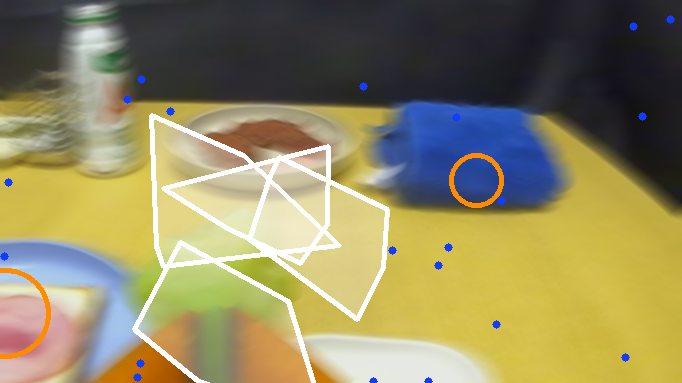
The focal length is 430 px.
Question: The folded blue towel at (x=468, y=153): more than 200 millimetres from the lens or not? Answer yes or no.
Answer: Yes

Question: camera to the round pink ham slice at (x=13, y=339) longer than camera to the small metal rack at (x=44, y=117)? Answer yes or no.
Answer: No

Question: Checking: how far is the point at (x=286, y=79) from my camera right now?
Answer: 730 millimetres

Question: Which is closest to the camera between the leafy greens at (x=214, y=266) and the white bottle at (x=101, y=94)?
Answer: The leafy greens

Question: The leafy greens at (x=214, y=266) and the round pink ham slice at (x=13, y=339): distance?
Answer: 156 millimetres

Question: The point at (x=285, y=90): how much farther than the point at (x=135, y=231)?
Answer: 403 millimetres

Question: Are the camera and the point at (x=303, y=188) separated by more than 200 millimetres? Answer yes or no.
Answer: Yes

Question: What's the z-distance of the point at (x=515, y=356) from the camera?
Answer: 259 millimetres

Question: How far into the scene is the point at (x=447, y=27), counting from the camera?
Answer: 718 millimetres

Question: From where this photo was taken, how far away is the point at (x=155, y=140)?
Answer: 510 millimetres

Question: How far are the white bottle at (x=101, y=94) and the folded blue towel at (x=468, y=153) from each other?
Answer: 374 millimetres

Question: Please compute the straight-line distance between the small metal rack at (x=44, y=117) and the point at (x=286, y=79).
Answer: 437 millimetres

